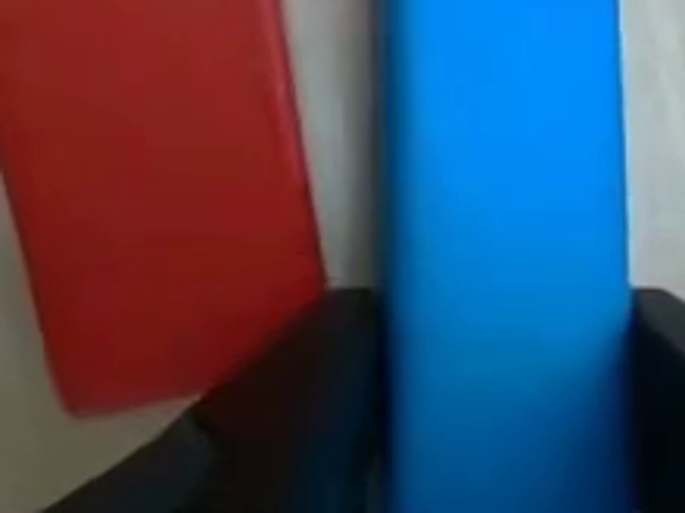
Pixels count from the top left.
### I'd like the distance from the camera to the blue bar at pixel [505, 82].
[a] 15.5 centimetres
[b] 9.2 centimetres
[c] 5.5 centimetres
[b] 9.2 centimetres

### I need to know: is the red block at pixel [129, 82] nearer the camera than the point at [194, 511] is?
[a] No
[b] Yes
[a] No

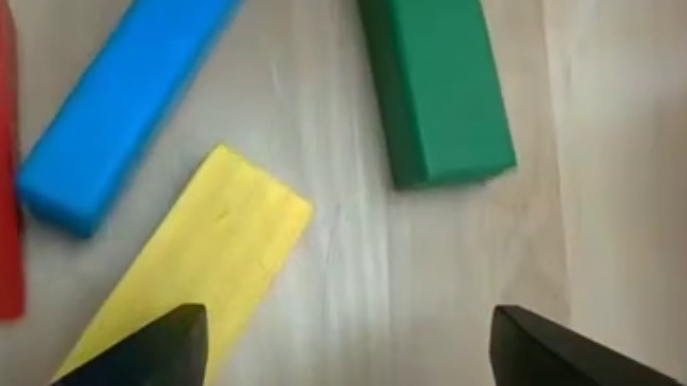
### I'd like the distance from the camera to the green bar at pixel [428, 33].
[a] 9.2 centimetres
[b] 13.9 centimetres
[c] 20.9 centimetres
[b] 13.9 centimetres

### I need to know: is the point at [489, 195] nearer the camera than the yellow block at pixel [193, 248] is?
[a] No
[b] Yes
[a] No

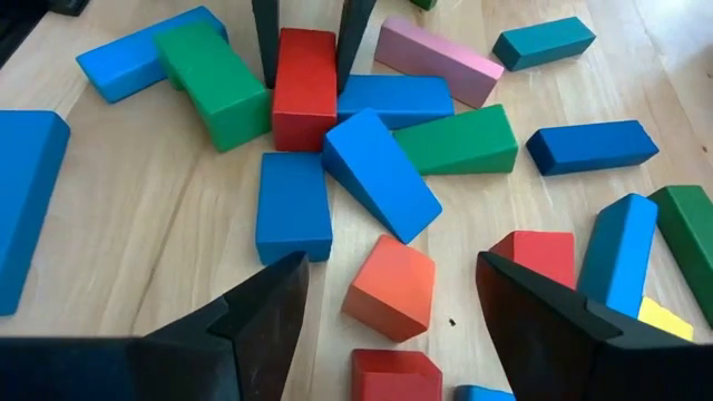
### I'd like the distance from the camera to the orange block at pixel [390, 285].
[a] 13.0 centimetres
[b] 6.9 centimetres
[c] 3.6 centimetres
[a] 13.0 centimetres

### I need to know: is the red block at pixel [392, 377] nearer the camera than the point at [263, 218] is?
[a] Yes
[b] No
[a] Yes

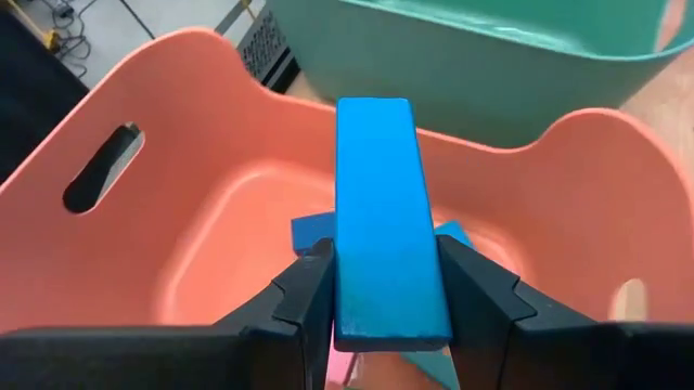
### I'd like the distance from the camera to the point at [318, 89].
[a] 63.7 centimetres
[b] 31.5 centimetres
[b] 31.5 centimetres

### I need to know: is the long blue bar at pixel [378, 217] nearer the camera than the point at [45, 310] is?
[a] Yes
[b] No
[a] Yes

